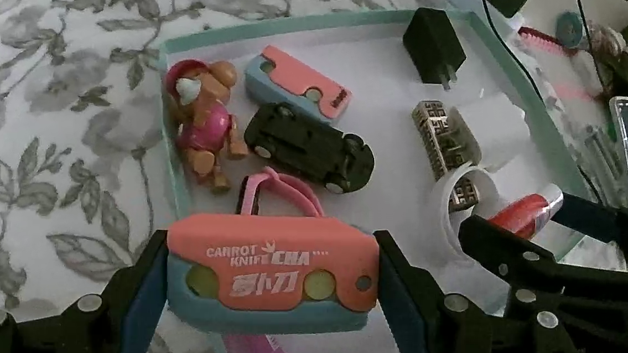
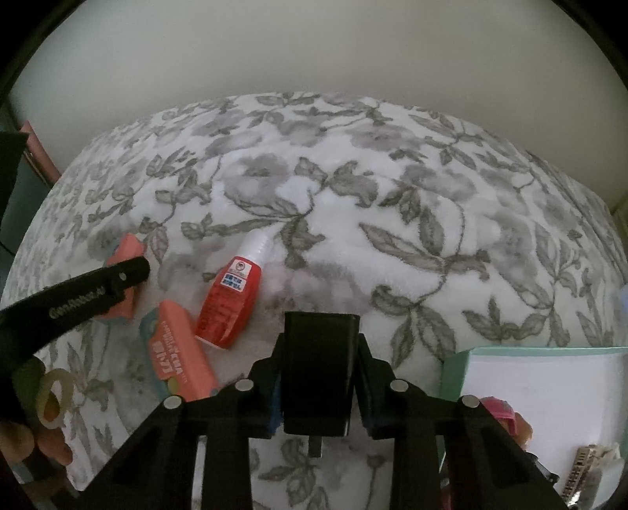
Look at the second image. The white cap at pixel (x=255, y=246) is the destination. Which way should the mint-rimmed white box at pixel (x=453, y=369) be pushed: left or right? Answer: left
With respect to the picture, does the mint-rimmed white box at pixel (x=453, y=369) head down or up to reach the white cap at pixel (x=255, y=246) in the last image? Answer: up
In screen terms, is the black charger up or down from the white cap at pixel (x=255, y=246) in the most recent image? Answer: down
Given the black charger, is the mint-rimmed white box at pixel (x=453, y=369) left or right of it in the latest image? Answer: right
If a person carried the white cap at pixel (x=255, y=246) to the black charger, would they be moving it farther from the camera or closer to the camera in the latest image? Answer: closer
